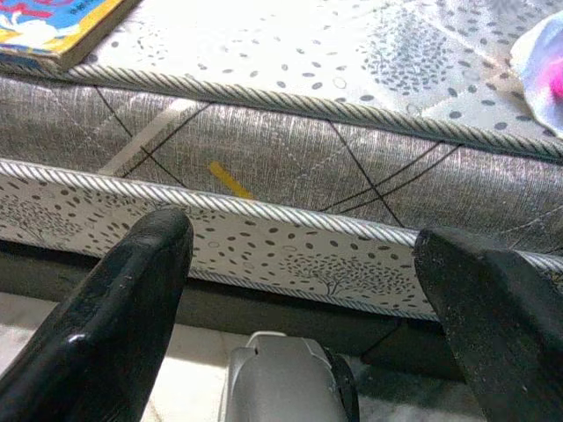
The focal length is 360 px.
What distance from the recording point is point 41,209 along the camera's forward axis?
0.280m

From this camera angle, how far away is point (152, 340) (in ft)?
0.236

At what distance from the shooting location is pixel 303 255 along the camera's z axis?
0.266 metres

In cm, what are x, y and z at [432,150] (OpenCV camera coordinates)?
(8.2, -3.4, 19.2)

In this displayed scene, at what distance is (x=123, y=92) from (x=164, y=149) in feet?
0.124

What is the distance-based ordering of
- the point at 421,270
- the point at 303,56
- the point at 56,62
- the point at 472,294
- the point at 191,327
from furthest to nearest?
the point at 191,327
the point at 303,56
the point at 56,62
the point at 421,270
the point at 472,294

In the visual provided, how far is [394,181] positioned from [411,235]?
4.1 centimetres

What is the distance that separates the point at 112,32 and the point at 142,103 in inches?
2.63

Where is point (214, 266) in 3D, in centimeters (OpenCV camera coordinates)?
(-6.0, 4.7, 31.3)

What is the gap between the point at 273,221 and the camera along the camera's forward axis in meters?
0.233

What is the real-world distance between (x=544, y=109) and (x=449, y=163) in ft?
0.207

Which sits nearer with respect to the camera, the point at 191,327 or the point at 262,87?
the point at 262,87

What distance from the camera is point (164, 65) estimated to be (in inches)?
8.02

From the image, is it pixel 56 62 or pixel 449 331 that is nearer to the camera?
pixel 449 331

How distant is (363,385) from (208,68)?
45.8cm

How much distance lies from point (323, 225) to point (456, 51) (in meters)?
0.155

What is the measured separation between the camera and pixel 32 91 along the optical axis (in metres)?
0.206

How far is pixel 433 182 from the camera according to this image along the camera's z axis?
19.4 cm

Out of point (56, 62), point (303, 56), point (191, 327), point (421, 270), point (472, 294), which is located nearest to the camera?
point (472, 294)

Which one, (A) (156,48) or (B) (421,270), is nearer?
(B) (421,270)

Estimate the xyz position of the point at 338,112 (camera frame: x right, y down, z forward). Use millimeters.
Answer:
(30, -55, 191)

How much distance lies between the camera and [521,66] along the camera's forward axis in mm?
213

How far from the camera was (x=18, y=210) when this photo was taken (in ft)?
0.949
